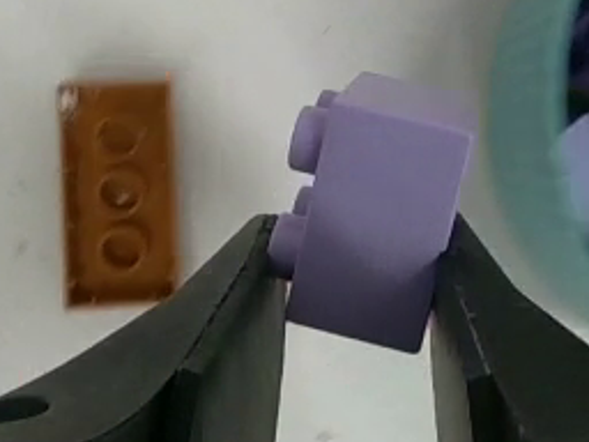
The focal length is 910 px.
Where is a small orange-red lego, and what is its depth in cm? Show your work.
Pixel: (113, 120)
Edge pixels: (113, 84), (124, 302)
Apparent size = sqrt((124 - 113)^2 + (302 - 84)^2) = 218 px
Real size ≈ 6.2 cm
Depth = focal length * real size / apparent size = 910 * 6.2 / 218 = 25.9 cm
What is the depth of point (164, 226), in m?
0.258
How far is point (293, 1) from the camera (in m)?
0.274
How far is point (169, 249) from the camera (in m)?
0.258
